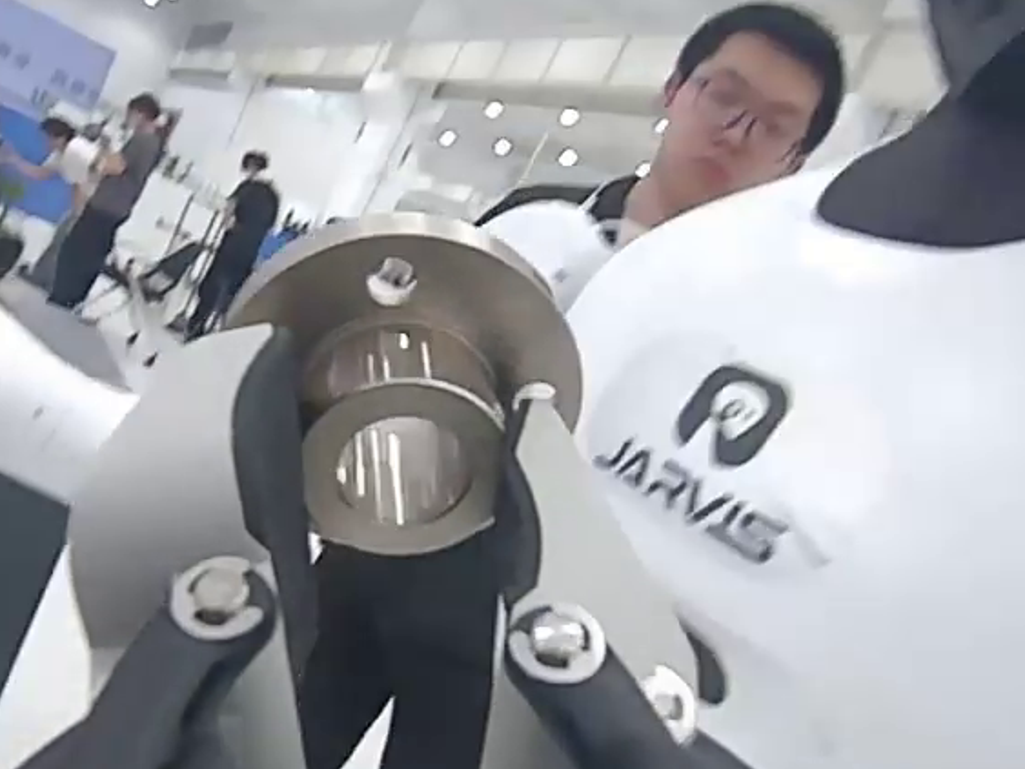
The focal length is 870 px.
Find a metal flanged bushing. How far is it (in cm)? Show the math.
Position in the image: (421, 330)
Edge pixels: (358, 219), (480, 529)
Size in pixels = √((480 − 358)² + (529 − 219)²) = 333 px
Physical size ≈ 5.1 cm
Depth = focal length × physical size / size in pixels = 870 × 5.1 / 333 = 13.3 cm
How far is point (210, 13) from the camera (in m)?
7.34
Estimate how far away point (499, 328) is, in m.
0.14
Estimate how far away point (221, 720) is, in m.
0.09
